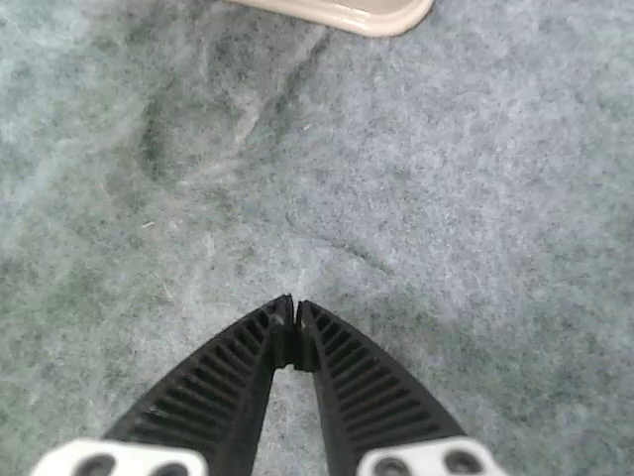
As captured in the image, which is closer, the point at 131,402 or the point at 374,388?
the point at 374,388

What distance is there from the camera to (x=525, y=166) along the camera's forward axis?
0.140 metres

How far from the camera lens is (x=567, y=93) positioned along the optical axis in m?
0.143

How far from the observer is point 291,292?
141mm

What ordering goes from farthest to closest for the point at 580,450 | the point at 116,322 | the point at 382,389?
the point at 116,322, the point at 580,450, the point at 382,389

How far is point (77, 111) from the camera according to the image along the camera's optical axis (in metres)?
0.167

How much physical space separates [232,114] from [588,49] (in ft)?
0.390

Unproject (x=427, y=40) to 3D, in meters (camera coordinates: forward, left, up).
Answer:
(0.153, -0.039, 0.065)

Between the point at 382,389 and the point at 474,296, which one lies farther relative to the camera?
the point at 474,296

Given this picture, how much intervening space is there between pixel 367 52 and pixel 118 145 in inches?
3.69

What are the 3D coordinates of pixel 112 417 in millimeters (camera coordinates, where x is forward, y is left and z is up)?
(141, 62, -58)

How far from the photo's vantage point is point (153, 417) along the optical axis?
0.274 feet

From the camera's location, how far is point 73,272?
15.4 centimetres

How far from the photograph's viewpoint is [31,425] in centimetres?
14.4

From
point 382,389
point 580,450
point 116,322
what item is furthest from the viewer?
point 116,322

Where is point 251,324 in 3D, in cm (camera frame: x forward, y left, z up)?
(11.5, 1.6, -2.3)

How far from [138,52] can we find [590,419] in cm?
19.0

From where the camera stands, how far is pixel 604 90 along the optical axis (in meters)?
0.141

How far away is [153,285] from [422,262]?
0.087 m

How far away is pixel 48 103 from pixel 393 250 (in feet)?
0.456

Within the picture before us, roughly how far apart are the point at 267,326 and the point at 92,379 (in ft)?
0.227

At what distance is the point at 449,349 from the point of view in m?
0.132
